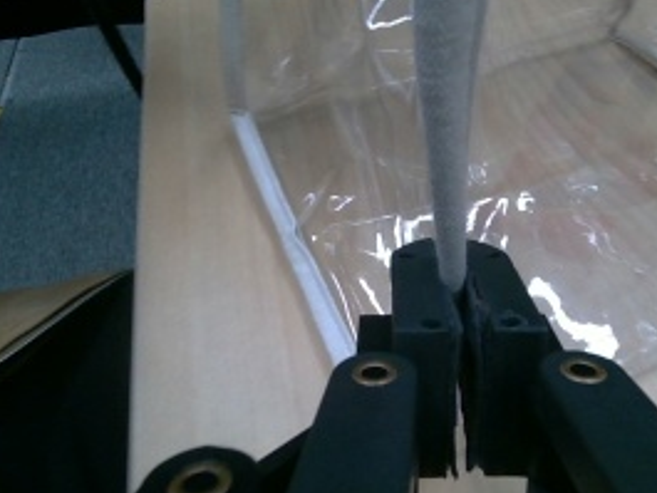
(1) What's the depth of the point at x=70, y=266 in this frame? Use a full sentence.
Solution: The distance from the camera to the point at x=70, y=266 is 1.097 metres.
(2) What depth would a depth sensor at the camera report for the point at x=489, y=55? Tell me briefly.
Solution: The point at x=489, y=55 is at a depth of 0.320 metres.
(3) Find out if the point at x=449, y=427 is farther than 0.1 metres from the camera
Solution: No.
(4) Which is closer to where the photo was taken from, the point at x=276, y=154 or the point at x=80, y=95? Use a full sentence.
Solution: Between the point at x=80, y=95 and the point at x=276, y=154, the nearer to the camera turns out to be the point at x=276, y=154.
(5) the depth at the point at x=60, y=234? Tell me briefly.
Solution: The depth of the point at x=60, y=234 is 1.150 metres.
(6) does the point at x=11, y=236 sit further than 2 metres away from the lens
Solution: No.
